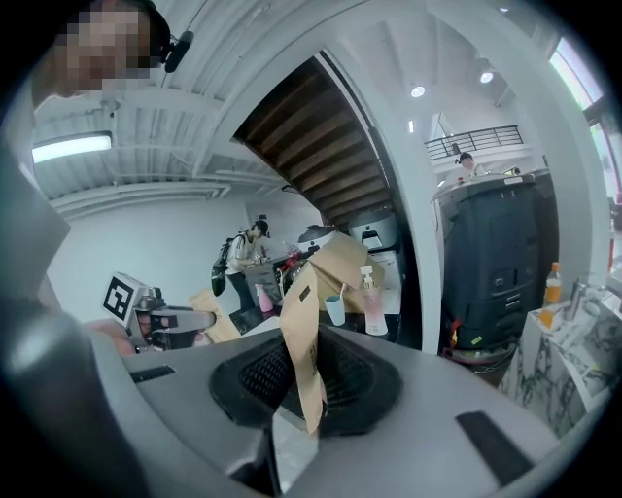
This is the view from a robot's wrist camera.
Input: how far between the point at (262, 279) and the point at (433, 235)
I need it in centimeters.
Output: Approx. 126.4 cm.
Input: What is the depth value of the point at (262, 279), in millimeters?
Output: Approx. 1256 mm.
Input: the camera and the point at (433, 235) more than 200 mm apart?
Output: Yes.
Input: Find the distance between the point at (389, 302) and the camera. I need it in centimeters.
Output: Approx. 85.1 cm.
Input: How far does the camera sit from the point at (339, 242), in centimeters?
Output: Approx. 94.6 cm.
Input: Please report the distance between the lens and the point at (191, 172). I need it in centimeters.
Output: Approx. 167.3 cm.
